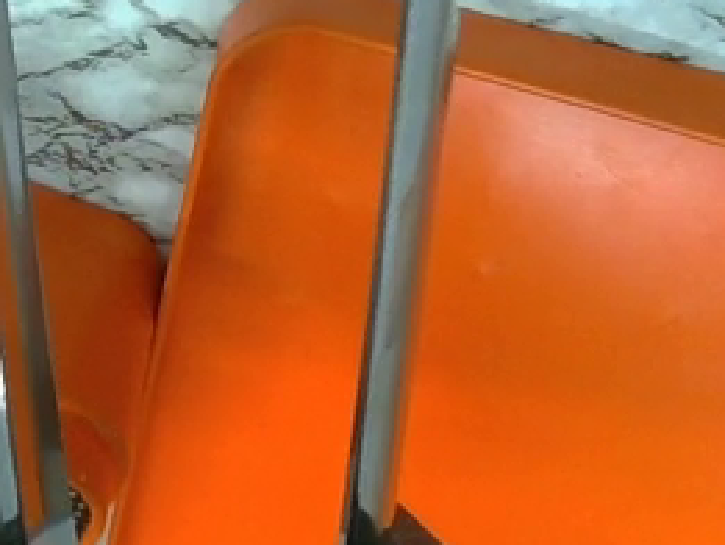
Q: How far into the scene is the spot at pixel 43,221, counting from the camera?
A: about 192 millimeters
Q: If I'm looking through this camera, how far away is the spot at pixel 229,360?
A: about 223 millimeters
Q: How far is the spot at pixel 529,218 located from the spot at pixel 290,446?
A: about 76 millimeters
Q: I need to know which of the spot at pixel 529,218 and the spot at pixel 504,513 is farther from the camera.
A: the spot at pixel 504,513
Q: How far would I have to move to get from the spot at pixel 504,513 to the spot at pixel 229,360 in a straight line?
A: about 77 millimeters
